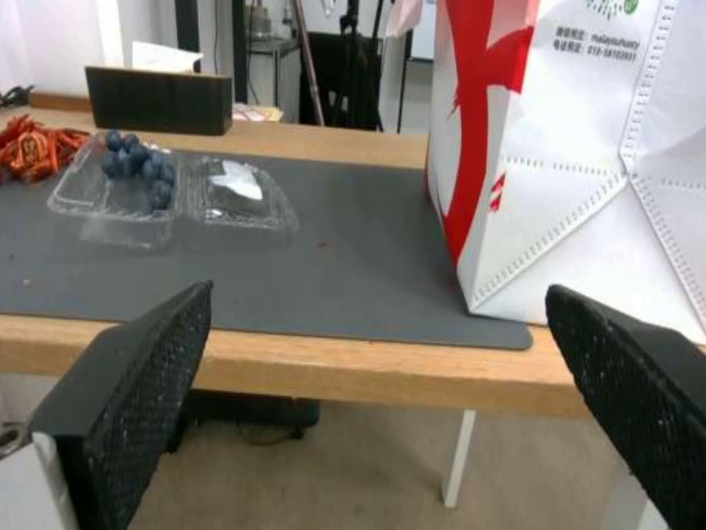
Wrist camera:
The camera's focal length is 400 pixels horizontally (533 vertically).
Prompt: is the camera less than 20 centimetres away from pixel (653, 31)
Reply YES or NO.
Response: NO.

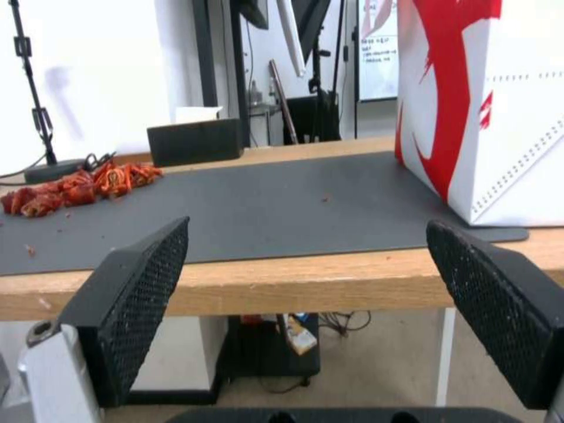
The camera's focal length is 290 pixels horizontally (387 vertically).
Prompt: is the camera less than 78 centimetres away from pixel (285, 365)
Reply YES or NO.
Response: NO.

